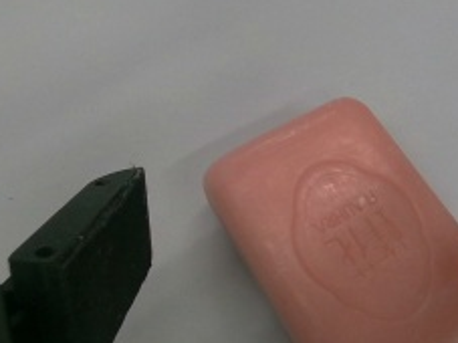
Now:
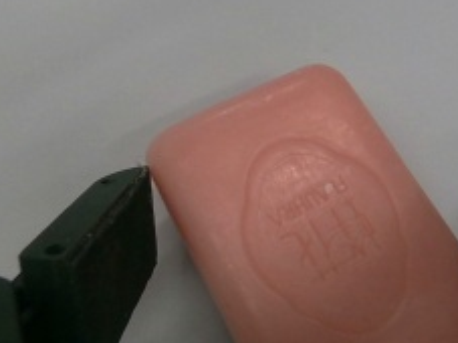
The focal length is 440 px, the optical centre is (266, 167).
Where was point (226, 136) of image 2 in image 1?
[274, 160]
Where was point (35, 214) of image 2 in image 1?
hidden
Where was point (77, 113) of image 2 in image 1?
[138, 145]
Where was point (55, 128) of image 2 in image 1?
[120, 157]
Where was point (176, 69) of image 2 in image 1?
[220, 104]
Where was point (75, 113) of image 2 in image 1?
[136, 145]
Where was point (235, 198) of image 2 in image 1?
[284, 212]
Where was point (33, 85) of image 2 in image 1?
[99, 122]
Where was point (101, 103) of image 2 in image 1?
[158, 135]
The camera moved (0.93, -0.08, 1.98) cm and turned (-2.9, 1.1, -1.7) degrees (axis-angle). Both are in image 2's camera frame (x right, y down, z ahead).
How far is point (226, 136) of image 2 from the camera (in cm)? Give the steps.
In image 1: (274, 160)
Lens distortion: small
With the camera's turn undone = (274, 160) rotated by (2.9, -1.1, 1.7) degrees = (266, 138)
Parallax in x = 266 − 226 = 40 px
Pixels from centre = 266 − 266 = 0 px
Depth = (focal length × move right − pixels from centre × move ahead) ÷ parallax = (440 × 0.93 − 0 × 1.98) ÷ 40 = (409.2 − 0) ÷ 40 = 409.2 ÷ 40 = 10.2 cm
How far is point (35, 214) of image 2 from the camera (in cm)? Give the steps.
In image 1: hidden, so can't triangulate
Estimated depth ≈ 11.9 cm
